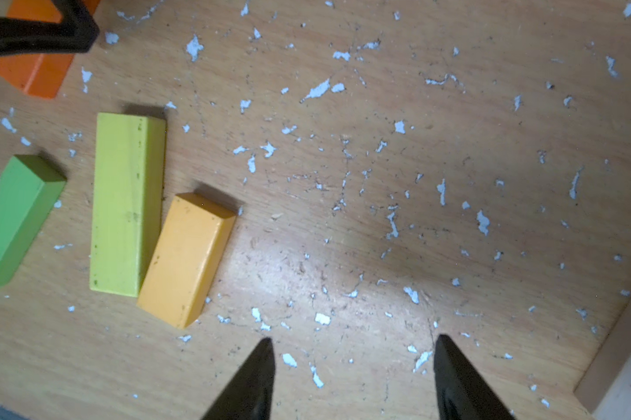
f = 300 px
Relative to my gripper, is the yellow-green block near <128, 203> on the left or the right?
left
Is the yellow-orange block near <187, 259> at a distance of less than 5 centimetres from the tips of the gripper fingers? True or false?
false
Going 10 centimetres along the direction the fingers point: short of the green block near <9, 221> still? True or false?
false
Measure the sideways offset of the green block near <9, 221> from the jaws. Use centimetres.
18.9 centimetres to the left
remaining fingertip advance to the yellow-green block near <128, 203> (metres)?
0.070 metres
